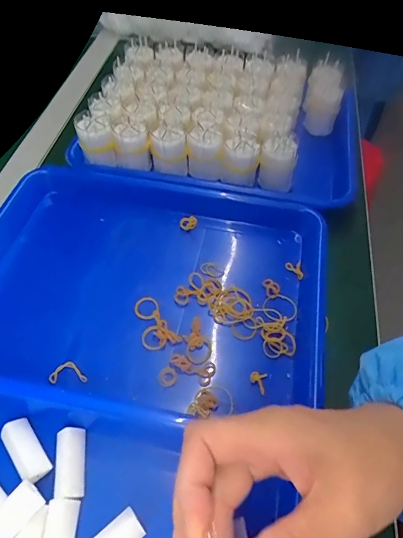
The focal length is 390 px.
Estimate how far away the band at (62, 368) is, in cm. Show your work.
Edge pixels: (48, 379), (87, 377)
Actual span ≈ 3.2 cm
Span in pixels = sqrt((87 - 48)^2 + (379 - 377)^2) = 39 px
Distance from the camera = focal length * actual span / span in pixels = 390 * 3.2 / 39 = 32.0 cm
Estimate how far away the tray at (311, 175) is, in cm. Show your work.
Edge pixels: (81, 102), (358, 153)
Actual span ≈ 34.6 cm
Span in pixels = sqrt((358 - 81)^2 + (153 - 102)^2) = 282 px
Distance from the camera = focal length * actual span / span in pixels = 390 * 34.6 / 282 = 47.9 cm
